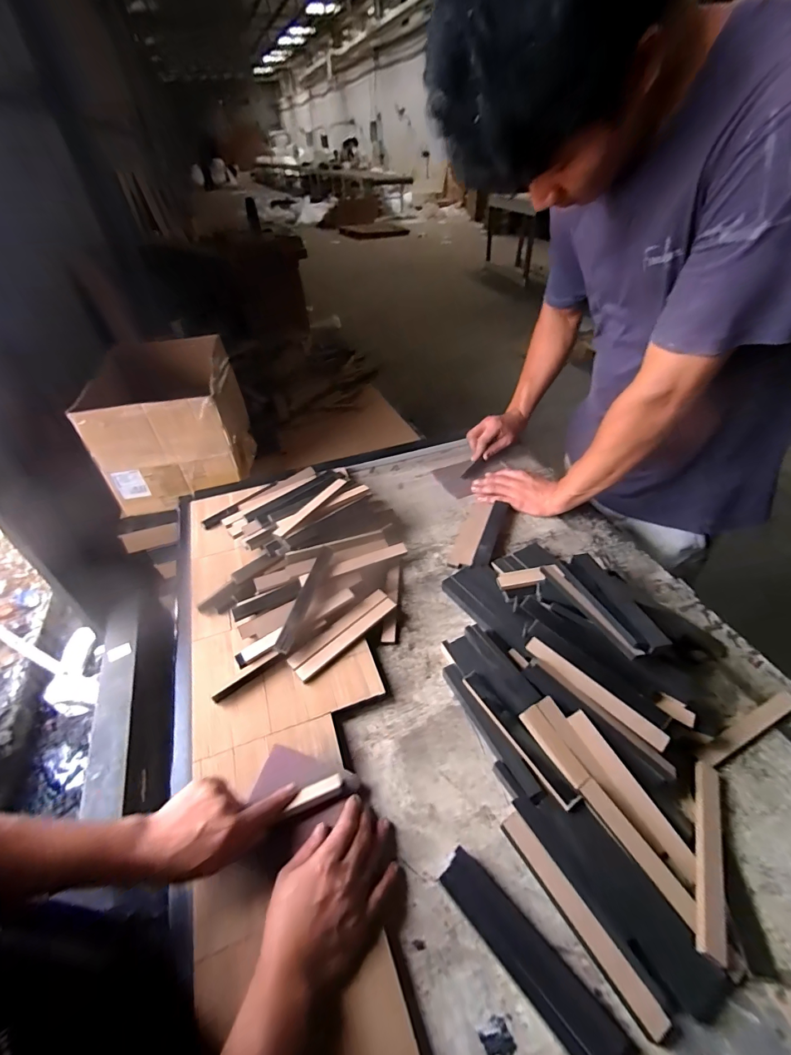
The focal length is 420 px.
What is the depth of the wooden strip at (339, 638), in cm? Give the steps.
Endpoints: (295, 674), (390, 598)
True size ≈ 17.9 cm
Size in pixels = √((390 − 295)² + (674 − 598)²) = 122 px
Distance = focal length × true size / size in pixels = 420 × 17.9 / 122 = 61.6 cm
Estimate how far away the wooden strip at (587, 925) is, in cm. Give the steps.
Endpoints: (509, 814), (666, 1039)
True size ≈ 25.8 cm
Size in pixels = √((666 − 509)² + (1039 − 814)²) = 274 px
Distance = focal length × true size / size in pixels = 420 × 25.8 / 274 = 39.5 cm
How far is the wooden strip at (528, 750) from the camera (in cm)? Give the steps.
Endpoints: (468, 675), (574, 806)
True size ≈ 20.2 cm
Size in pixels = √((574 − 468)² + (806 − 675)²) = 169 px
Distance = focal length × true size / size in pixels = 420 × 20.2 / 169 = 50.2 cm
